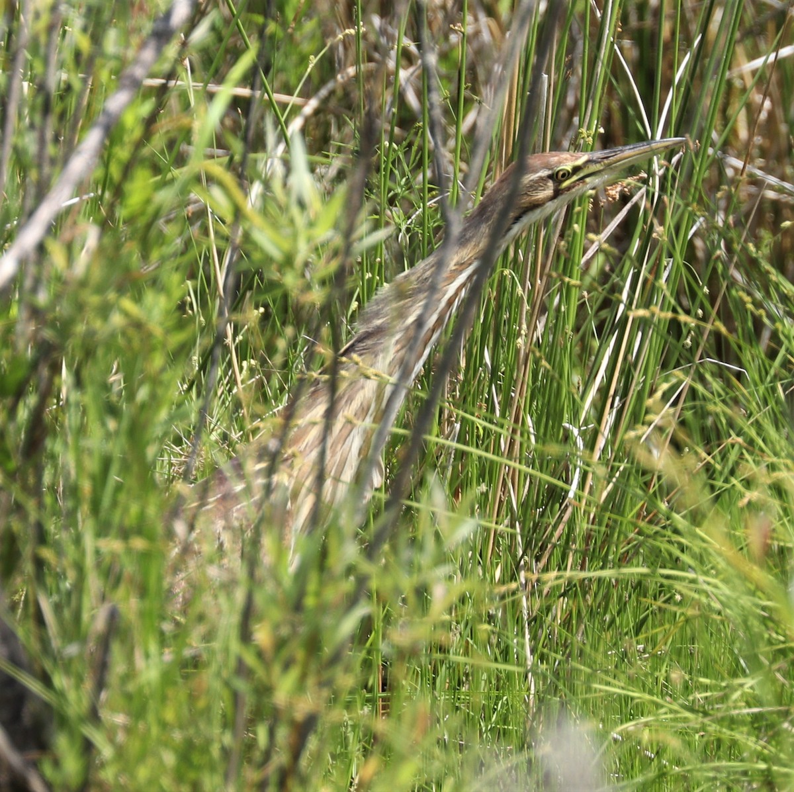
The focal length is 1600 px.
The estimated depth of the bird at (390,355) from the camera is 107 centimetres.
